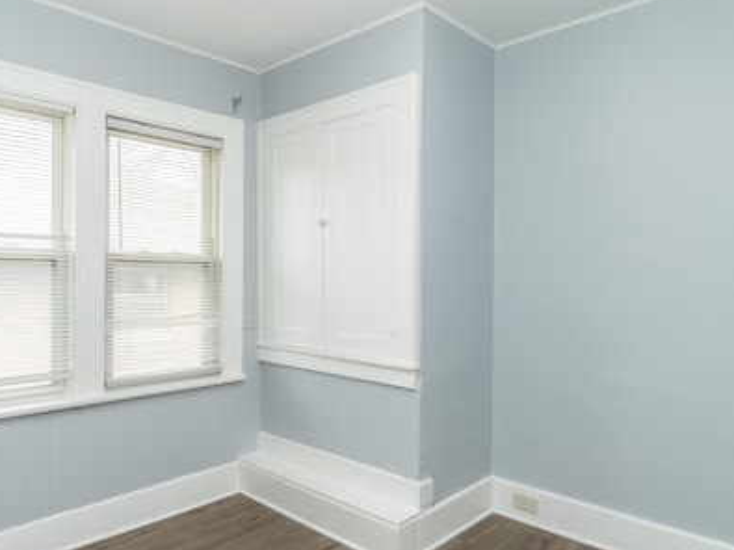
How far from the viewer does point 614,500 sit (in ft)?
9.63

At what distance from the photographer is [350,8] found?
9.13 feet

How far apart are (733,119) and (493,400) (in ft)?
5.87

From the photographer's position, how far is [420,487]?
2.77 m

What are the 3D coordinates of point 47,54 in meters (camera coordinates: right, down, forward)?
(-1.57, -1.08, 2.46)

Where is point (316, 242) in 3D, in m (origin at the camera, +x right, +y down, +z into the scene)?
(-0.31, -0.19, 3.19)

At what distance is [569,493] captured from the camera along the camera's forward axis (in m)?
3.06

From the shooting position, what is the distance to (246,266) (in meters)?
3.43

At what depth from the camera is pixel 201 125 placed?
3.16m

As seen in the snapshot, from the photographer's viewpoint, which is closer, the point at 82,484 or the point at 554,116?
the point at 82,484

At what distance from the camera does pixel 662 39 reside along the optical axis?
282cm

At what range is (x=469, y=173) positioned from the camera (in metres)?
3.13

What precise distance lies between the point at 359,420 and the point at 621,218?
1.69 meters

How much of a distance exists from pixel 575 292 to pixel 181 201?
2264 millimetres

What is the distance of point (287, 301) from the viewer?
11.0 ft

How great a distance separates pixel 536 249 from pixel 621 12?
1.24 m

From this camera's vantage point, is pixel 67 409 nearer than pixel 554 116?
Yes

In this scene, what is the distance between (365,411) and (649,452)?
4.50 ft

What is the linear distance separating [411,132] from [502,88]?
0.85m

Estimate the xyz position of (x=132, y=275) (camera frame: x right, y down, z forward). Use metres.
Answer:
(-1.32, 0.00, 2.88)
